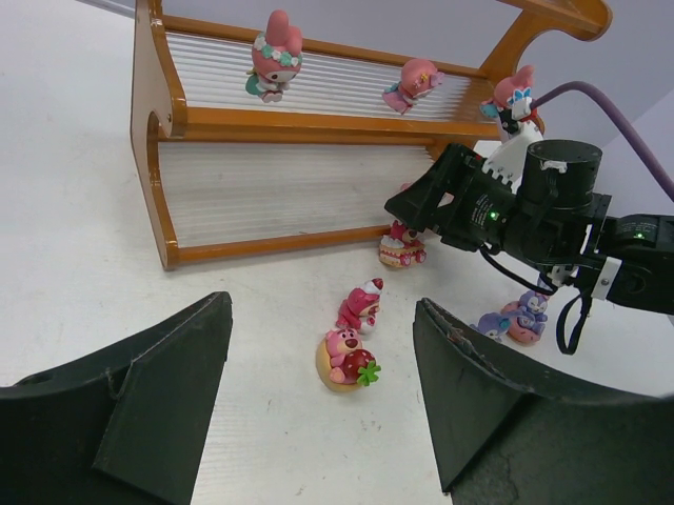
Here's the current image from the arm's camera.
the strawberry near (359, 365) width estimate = 3.3 centimetres.
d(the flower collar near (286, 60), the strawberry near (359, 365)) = 27.3 centimetres.
